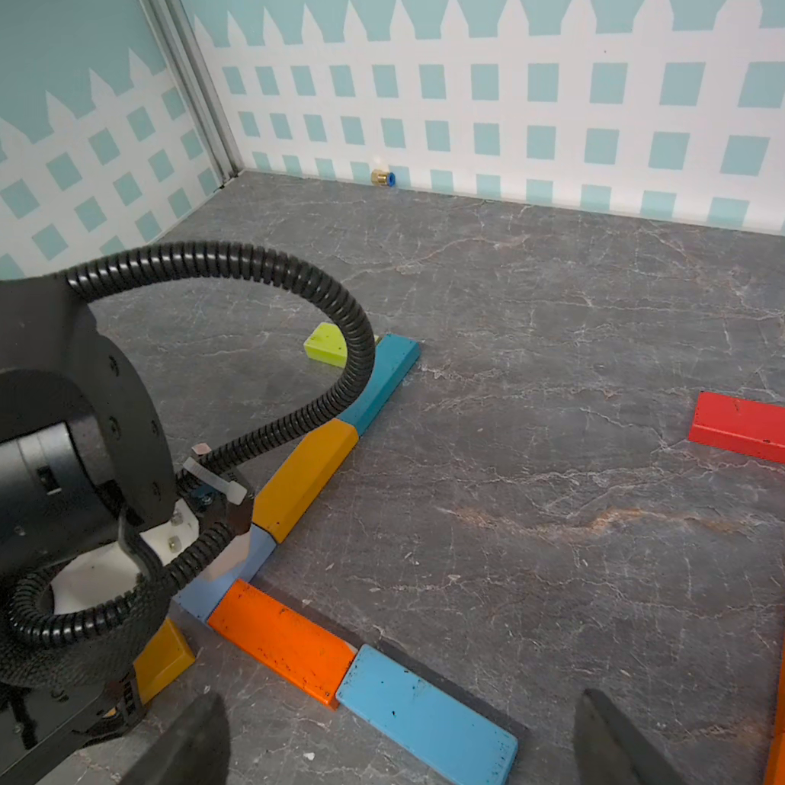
[request] How far apart, point to point, are the sky-blue block at (x=198, y=606) and the sky blue bar at (x=386, y=695)?
[1] 12.5 cm
[2] 18.4 cm
[reply] 1
[request] The sky blue bar at (x=386, y=695) length?
[1] 6.0 cm
[2] 8.7 cm
[reply] 2
[request] Given the sky blue bar at (x=386, y=695) and the sky-blue block at (x=198, y=606), return the one farther from the camera.
[1] the sky-blue block
[2] the sky blue bar
[reply] 1
